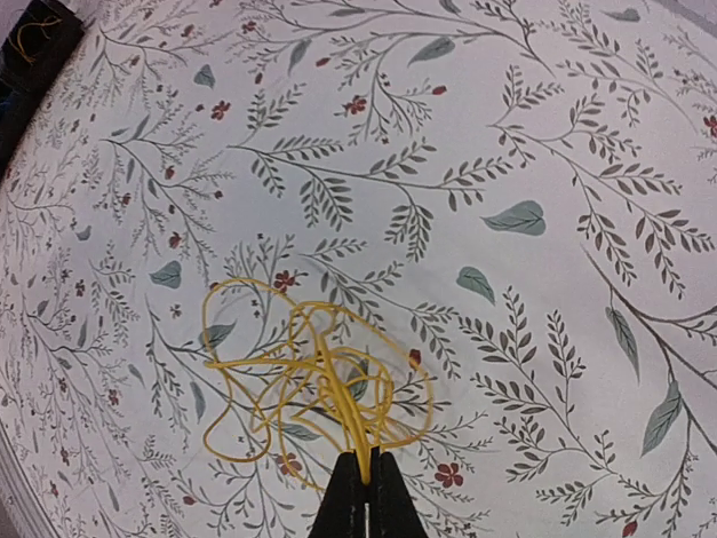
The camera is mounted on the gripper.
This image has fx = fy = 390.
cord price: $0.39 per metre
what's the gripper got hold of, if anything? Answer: some yellow string or cord
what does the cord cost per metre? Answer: it costs $0.39 per metre.
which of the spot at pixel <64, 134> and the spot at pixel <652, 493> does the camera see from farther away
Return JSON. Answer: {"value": "spot at pixel <64, 134>"}
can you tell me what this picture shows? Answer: a dark gripper is at a tangle of yellow cord over a pale surface patterned with leaves, stems and small red flowers.
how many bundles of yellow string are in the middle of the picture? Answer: there is one.
